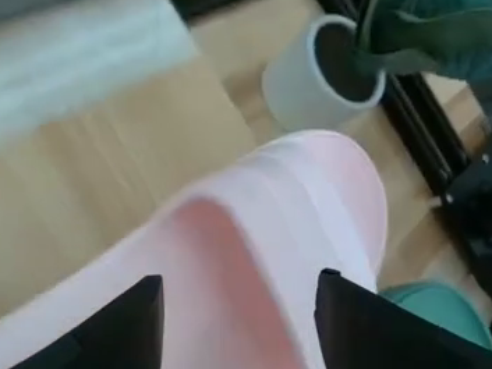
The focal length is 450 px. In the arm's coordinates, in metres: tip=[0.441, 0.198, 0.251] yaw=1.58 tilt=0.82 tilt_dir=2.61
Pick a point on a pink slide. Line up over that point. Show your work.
Pink slide: pixel (279, 219)
Spot straight below the gripper: (105, 326)
Gap right in the picture ~ 0.044 m
Gap up in the picture ~ 0.037 m
Picture right, in the arm's axes = (cos(yaw), sin(yaw)) = (cos(1.58), sin(1.58)) = (-0.009, 1.000)
Picture up, in the arm's axes = (-sin(yaw), cos(yaw)) = (-1.000, -0.009)
Move = gap right * picture right + gap up * picture up = 0.044 * (-0.009, 1.000) + 0.037 * (-1.000, -0.009) = (-0.037, 0.044) m
New position = tip + move = (0.441, 0.198) + (-0.037, 0.044) = (0.404, 0.242) m
Length of the move = sqrt((-0.037)**2 + 0.044**2) = 0.057 m
Already lined up (within 0.02 m)? 0.057 >= 0.02, so no
